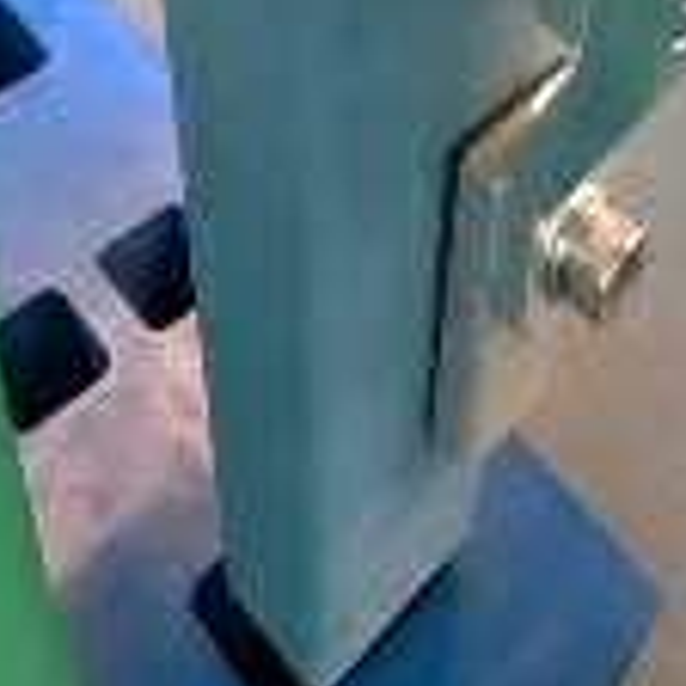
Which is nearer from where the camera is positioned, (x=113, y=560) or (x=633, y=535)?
(x=113, y=560)

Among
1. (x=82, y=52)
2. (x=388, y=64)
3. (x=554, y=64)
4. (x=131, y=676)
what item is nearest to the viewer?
(x=388, y=64)

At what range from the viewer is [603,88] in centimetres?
10.8

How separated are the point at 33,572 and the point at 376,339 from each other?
1.90 inches

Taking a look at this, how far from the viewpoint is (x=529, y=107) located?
12.2cm

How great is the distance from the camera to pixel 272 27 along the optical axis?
3.95 inches

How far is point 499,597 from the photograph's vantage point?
177 mm

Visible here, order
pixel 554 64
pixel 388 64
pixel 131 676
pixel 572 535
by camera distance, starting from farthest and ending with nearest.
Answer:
pixel 572 535 → pixel 131 676 → pixel 554 64 → pixel 388 64

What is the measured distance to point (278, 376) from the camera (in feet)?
0.415

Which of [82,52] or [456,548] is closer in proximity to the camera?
[456,548]

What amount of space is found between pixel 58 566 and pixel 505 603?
0.270ft

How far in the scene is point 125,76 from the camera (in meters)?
0.245

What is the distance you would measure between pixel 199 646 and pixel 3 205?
9.6 centimetres

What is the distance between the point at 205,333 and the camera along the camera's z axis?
13.8cm

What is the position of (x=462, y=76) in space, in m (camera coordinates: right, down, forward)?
(0.014, -0.023, 0.114)

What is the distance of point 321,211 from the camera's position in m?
0.108

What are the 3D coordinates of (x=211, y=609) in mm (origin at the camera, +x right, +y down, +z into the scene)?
(-25, 38, 180)

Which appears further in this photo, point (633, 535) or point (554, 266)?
point (633, 535)

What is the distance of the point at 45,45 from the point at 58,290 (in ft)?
0.213

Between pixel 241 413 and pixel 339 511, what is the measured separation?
1.8 cm

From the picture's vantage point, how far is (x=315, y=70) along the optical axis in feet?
0.325

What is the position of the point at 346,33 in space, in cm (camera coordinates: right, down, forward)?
(0.0, -2.3, 9.8)
